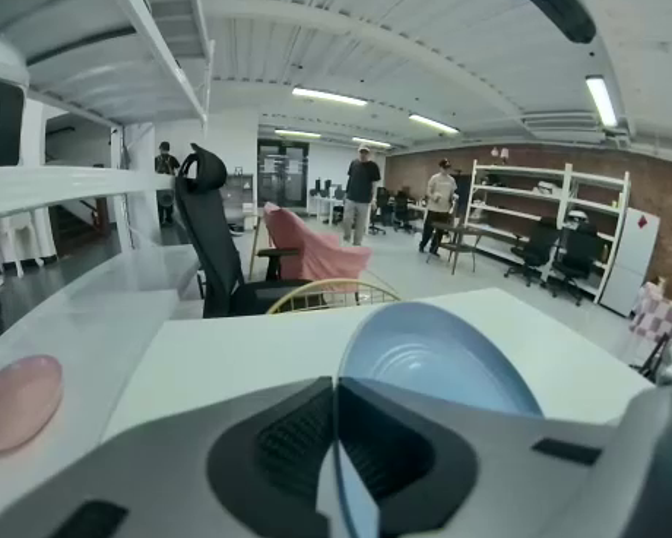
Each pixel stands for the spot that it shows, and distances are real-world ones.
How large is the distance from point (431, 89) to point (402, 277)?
10.312 ft

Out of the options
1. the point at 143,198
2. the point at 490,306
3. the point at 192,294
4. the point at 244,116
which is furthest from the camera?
the point at 244,116

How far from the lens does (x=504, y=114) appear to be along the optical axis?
9.838 feet

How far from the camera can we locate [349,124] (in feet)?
16.584

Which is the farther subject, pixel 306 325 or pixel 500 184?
pixel 500 184

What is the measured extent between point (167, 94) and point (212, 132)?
4069 millimetres

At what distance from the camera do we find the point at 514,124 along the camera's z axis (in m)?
3.214

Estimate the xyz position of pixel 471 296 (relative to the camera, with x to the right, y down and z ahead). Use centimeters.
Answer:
(33.1, 6.6, 48.9)

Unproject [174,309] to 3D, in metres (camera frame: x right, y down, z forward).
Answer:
(-0.540, 0.134, 0.638)

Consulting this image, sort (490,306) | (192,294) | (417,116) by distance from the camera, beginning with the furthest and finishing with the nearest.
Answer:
1. (417,116)
2. (192,294)
3. (490,306)

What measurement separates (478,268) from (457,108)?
302.8cm

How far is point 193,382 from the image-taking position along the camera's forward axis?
0.736ft

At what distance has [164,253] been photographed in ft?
3.665

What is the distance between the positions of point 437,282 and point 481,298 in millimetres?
2452

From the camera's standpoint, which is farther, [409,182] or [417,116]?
[409,182]

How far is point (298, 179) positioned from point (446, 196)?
3475 millimetres

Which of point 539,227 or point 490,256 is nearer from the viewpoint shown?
point 539,227

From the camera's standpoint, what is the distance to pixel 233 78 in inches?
106.96

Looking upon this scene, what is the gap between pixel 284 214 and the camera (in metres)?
1.258

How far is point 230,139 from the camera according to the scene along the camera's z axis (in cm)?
397.8

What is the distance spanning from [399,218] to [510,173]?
2.721m

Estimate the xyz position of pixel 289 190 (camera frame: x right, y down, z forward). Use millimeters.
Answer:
(-1145, -1950, 5270)

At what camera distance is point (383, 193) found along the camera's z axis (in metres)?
5.286
